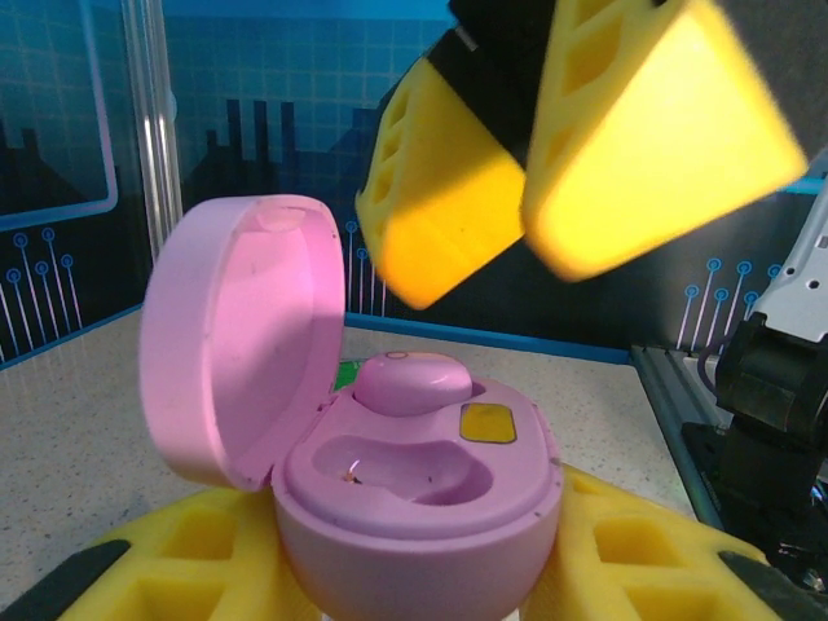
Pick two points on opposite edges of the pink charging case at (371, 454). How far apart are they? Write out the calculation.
True size ≈ 5.8 cm
Edges: (161, 255), (523, 597)
Apparent size = sqrt((523 - 161)^2 + (597 - 255)^2) = 498 px
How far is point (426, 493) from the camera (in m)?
0.069
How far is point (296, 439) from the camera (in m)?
0.077
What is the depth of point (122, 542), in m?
0.060
